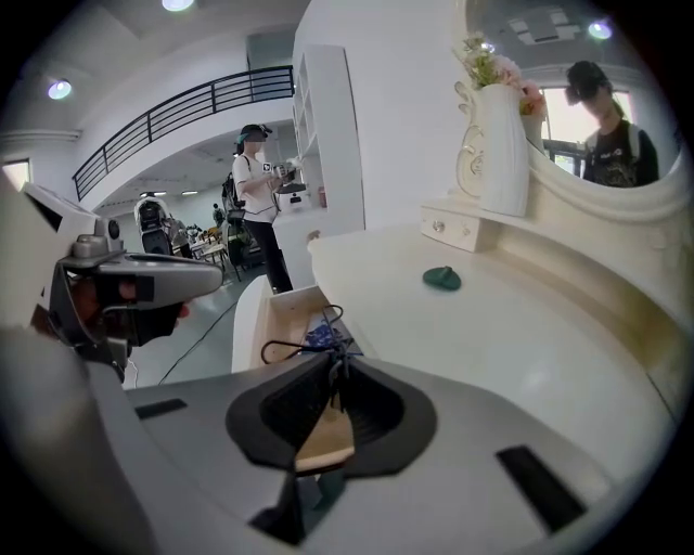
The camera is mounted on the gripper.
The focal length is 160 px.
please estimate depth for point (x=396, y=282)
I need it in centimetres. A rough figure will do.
About 24 centimetres.
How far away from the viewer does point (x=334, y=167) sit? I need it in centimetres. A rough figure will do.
About 87 centimetres.
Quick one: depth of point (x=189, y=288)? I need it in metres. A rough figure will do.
About 0.11 metres.
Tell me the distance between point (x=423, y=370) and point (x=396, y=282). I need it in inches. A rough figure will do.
About 5 inches.
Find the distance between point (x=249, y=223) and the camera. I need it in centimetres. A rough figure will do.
About 121 centimetres.
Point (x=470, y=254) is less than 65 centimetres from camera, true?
Yes.
